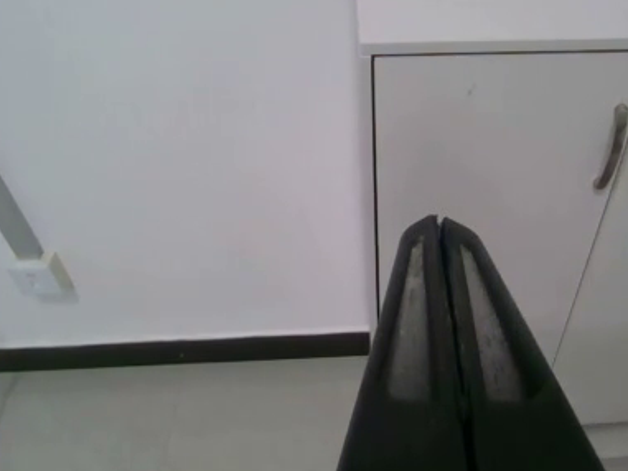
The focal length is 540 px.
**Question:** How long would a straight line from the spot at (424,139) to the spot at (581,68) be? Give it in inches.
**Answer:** 5.2

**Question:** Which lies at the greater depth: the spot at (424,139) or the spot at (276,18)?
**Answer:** spot at (276,18)

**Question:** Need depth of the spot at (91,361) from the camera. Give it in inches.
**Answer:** 41.2

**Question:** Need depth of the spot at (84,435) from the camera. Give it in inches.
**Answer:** 38.0

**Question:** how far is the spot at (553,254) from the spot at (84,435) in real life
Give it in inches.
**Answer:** 32.7

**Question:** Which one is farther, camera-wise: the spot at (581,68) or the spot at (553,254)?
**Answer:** spot at (553,254)

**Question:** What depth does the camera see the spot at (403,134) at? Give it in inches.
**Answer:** 17.0

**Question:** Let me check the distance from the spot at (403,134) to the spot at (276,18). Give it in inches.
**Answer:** 11.5

